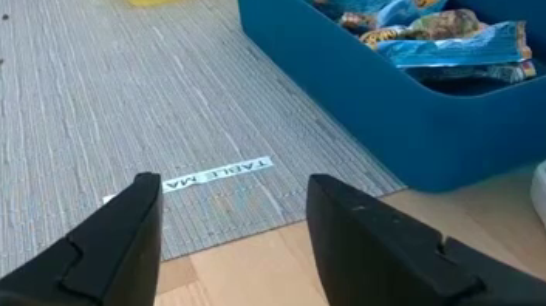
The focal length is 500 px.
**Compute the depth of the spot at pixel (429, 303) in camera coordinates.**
About 7.0 centimeters.

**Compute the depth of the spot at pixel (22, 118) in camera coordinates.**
About 32.3 centimeters.

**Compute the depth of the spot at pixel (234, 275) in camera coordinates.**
About 23.7 centimeters.

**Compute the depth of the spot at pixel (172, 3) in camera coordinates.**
About 47.8 centimeters.

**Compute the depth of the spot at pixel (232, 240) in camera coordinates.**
About 25.3 centimeters.

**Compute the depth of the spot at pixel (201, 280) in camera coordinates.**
About 23.4 centimeters.

